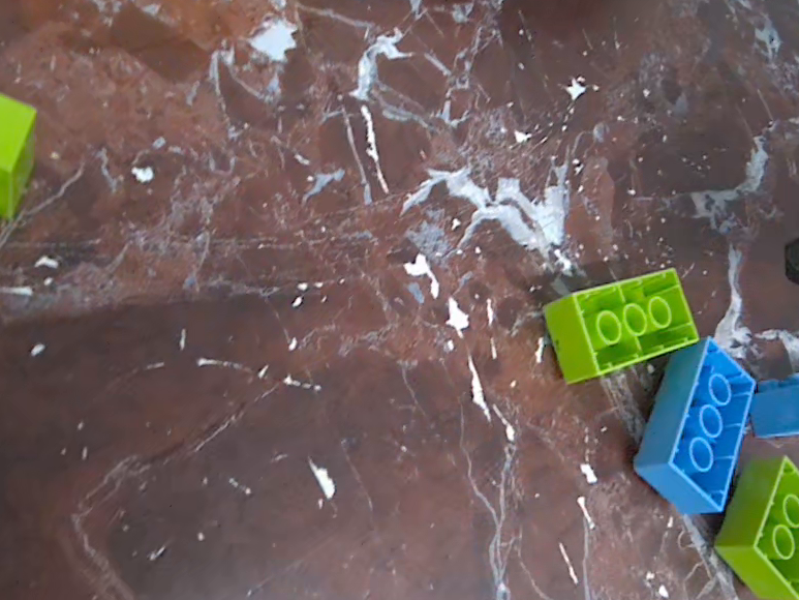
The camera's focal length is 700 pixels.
[request] Is the blue brick @ (690, 446) down or up from the green lego @ (628, 322) as it appears in the image?
[reply] down
[request] Relative to the green lego @ (628, 322), is the lime-green brick @ (773, 529) up or down in the image?
[reply] down
[request] Someone wants to drag the lime-green brick @ (773, 529) to the green lego @ (628, 322). Do they drag it right or left in the picture?
[reply] left
[request] which direction does the blue brick @ (690, 446) have to move sideways to be centered in the pic?
[reply] left
